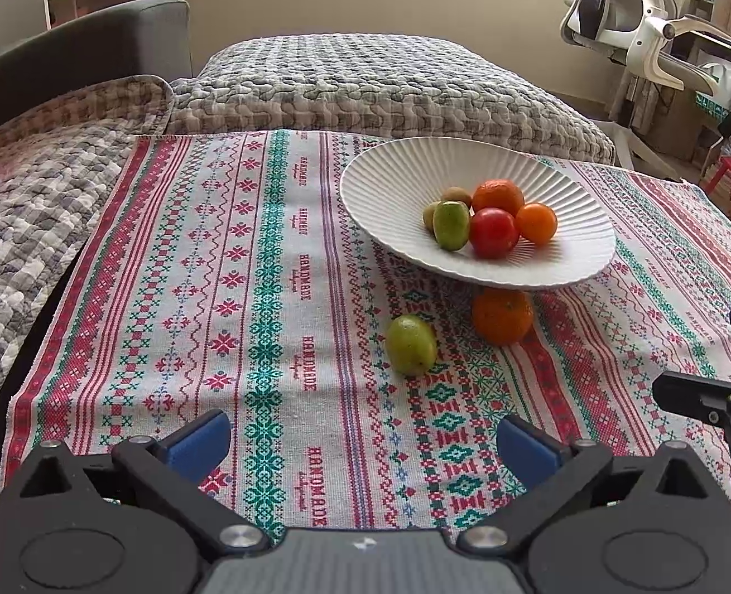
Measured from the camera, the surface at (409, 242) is 272 mm away.
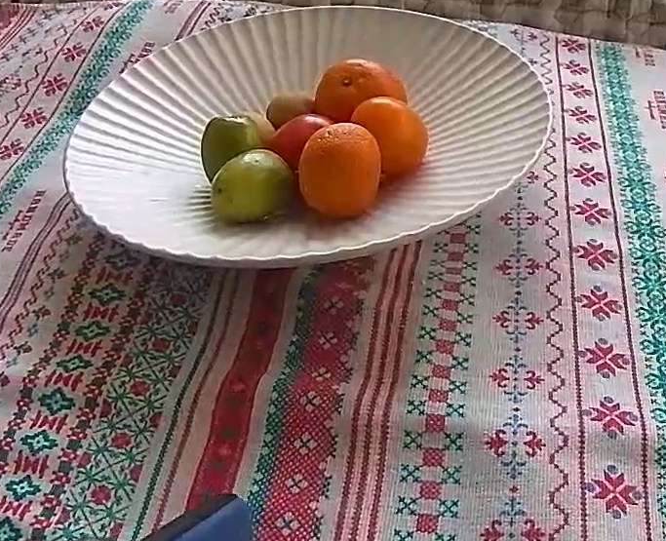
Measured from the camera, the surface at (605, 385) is 230 mm away.
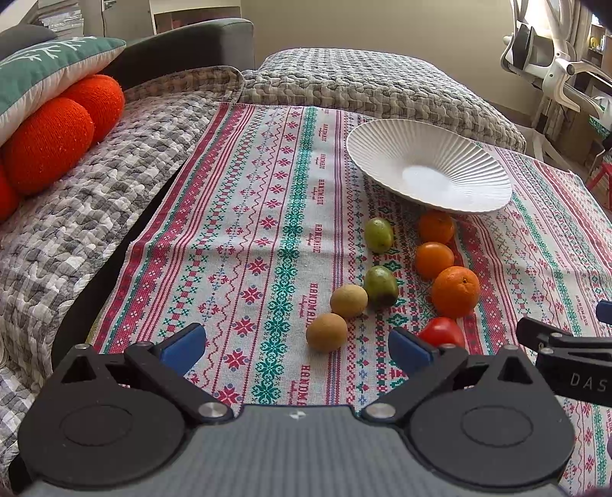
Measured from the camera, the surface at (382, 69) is 504 mm away.
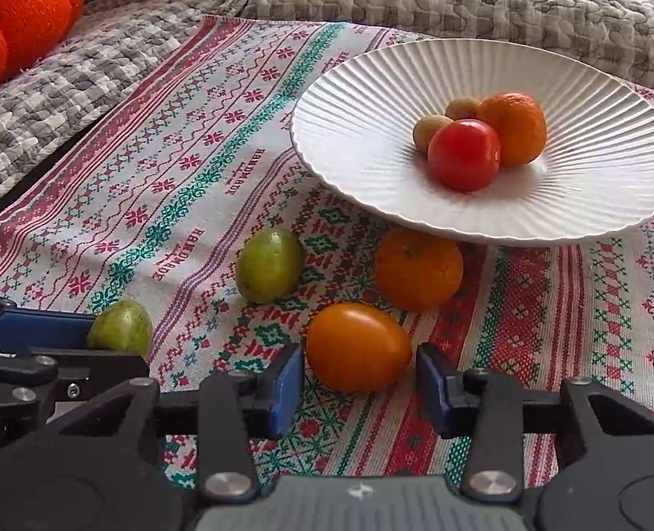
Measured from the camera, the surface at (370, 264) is 202 mm away.
